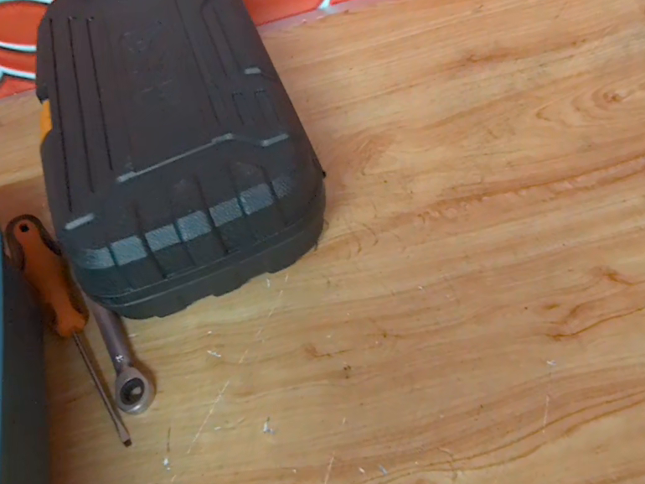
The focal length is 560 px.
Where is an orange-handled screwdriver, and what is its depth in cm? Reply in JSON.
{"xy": [52, 286], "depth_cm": 32.7}
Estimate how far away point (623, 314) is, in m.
0.282
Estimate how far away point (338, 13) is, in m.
0.454
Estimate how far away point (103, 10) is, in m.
0.385
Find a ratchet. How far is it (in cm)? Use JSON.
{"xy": [126, 366], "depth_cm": 30.3}
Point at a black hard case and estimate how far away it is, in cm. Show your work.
Pixel: (170, 137)
Edges: (46, 184), (280, 82)
Size in pixels = √((280 − 46)² + (184 − 82)²) = 255 px
Physical size ≈ 13.6 cm
Distance from the camera = focal length × physical size / size in pixels = 560 × 13.6 / 255 = 29.9 cm
